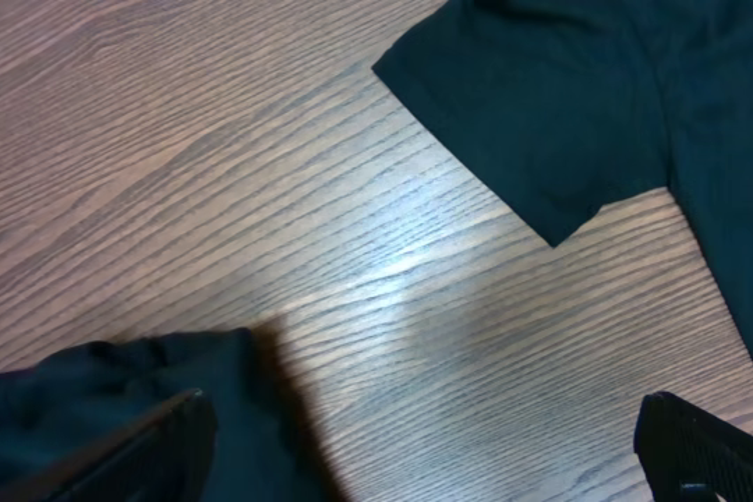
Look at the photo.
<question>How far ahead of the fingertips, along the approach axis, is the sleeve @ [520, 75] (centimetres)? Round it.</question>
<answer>The sleeve @ [520, 75] is 22 centimetres ahead.</answer>
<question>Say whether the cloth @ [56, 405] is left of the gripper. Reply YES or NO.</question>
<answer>YES</answer>
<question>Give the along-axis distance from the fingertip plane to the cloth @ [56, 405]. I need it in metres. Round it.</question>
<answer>About 0.13 metres along the axis.</answer>
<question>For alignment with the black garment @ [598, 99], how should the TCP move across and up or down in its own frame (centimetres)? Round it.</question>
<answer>The gripper should go 10 centimetres to the right and 4 centimetres up.</answer>
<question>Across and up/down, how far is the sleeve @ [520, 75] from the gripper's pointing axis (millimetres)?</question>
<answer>To center the sleeve @ [520, 75] on the tool axis, the gripper moves 56 millimetres to the right and 53 millimetres up.</answer>
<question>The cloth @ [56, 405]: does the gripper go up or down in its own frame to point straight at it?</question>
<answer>In the gripper's frame, the vertical direction toward the cloth @ [56, 405] is down.</answer>
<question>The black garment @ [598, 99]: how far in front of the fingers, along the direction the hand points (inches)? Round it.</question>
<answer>Roughly 8 inches ahead of the tips.</answer>
